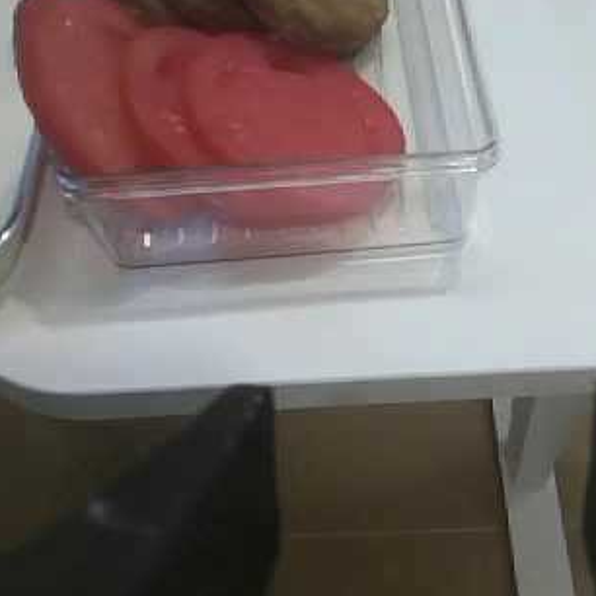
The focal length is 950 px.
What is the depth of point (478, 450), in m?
1.142
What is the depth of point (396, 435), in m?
1.153
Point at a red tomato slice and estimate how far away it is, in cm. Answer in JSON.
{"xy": [73, 32], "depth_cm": 29.6}
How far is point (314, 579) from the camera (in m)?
1.051
